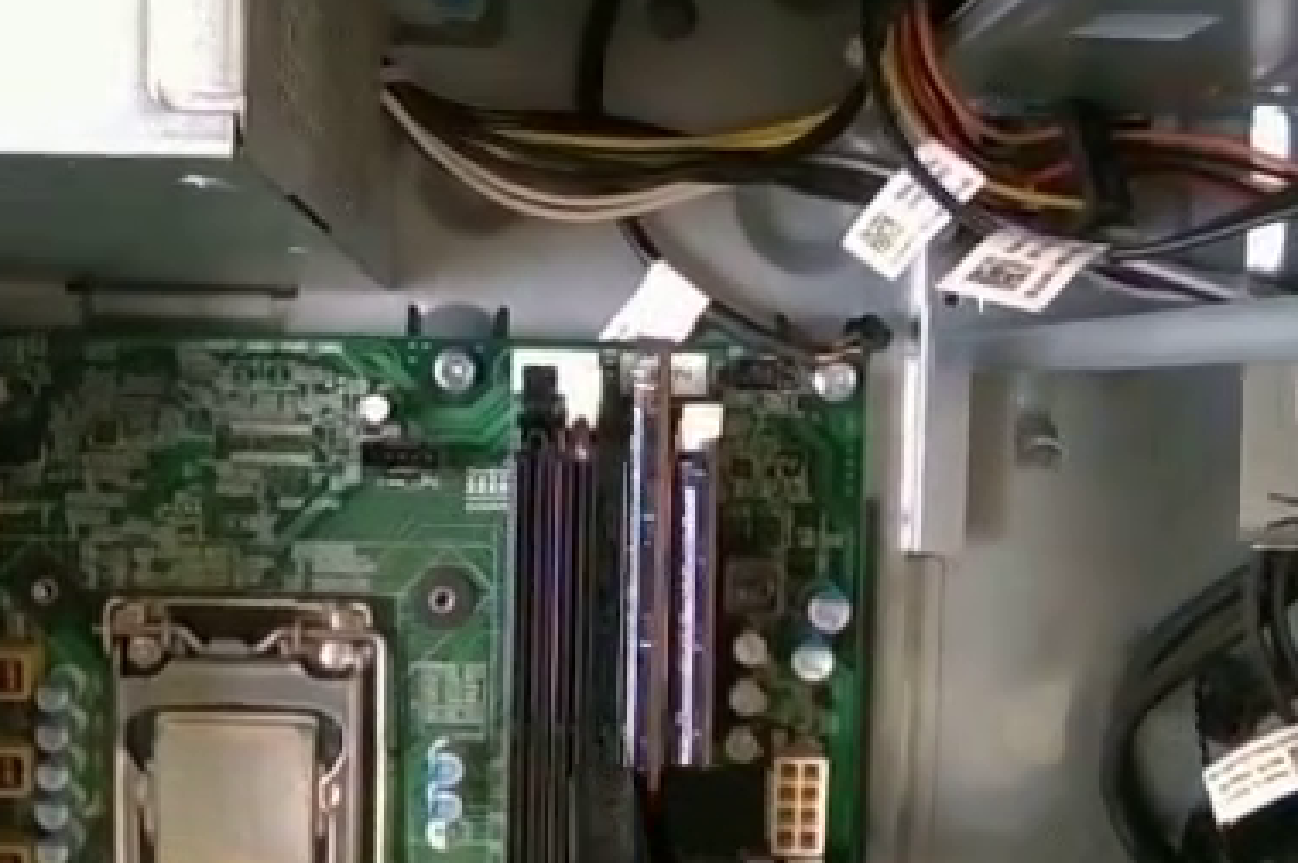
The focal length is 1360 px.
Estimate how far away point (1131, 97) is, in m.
0.248
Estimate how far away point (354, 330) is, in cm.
26.4
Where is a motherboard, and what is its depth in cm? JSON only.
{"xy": [39, 659], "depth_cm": 25.5}
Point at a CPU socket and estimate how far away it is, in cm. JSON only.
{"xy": [251, 792], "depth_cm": 25.4}
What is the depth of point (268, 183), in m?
0.130
